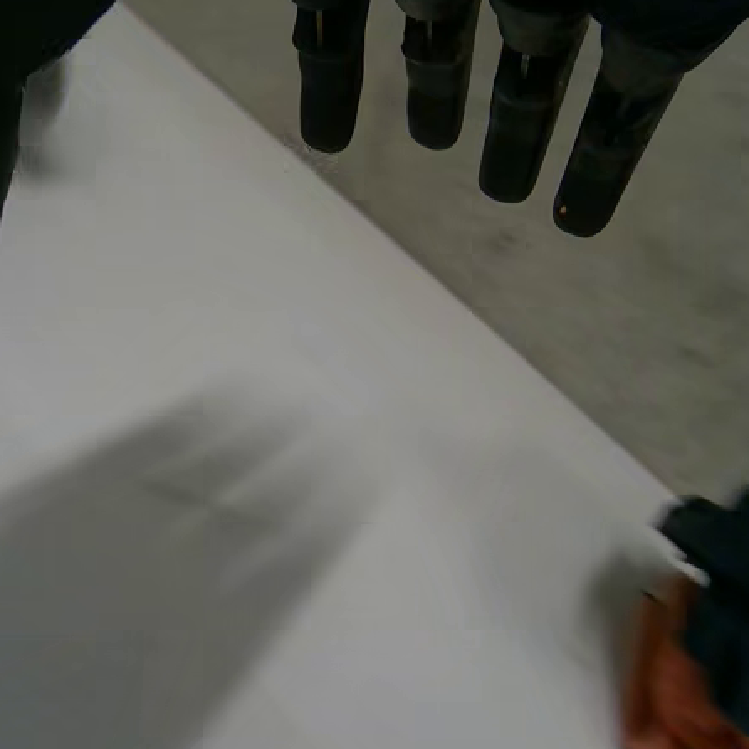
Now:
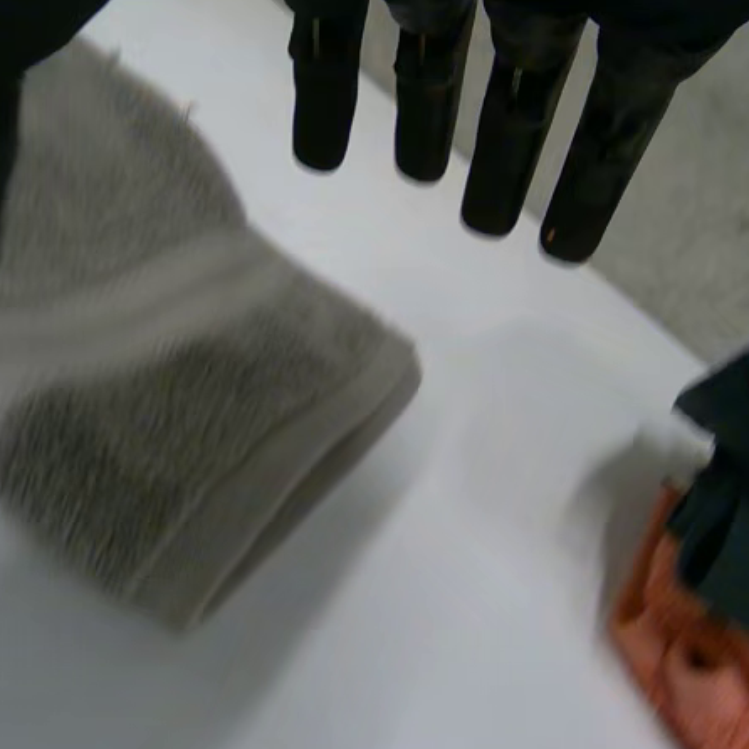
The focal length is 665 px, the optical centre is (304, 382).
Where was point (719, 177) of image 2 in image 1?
[674, 311]
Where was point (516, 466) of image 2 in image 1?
[527, 578]
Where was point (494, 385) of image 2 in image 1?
[500, 499]
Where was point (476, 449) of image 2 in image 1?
[494, 562]
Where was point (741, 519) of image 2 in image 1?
[748, 641]
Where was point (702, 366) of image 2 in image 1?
[660, 479]
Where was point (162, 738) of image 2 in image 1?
out of view
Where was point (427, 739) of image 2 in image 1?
out of view
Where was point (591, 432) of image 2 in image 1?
[582, 544]
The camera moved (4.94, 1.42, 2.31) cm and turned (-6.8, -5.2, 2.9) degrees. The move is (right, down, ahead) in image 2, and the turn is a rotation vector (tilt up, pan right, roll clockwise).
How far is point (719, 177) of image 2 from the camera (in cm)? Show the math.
Match in image 1: (674, 311)
Lens distortion: small
Without the rotation = (674, 311) rotated by (6.8, 5.2, -2.9) degrees = (761, 201)
Shift in x = 761 - 719 = 42 px
Pixels from centre = 761 - 304 = 457 px
Depth = (focal length × move right - pixels from centre × move ahead) / shift = (665 × 4.94 - 457 × 2.31) / 42 = (3285.1 - 1055.67) / 42 = 2229.43 / 42 = 53.1 cm
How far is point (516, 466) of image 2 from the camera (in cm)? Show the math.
Match in image 1: (527, 578)
Lens distortion: small
Without the rotation = (527, 578) rotated by (6.8, 5.2, -2.9) degrees = (597, 487)
Shift in x = 597 - 516 = 81 px
Pixels from centre = 597 - 304 = 293 px
Depth = (focal length × move right - pixels from centre × move ahead) / shift = (665 × 4.94 - 293 × 2.31) / 81 = (3285.1 - 676.83) / 81 = 2608.27 / 81 = 32.2 cm
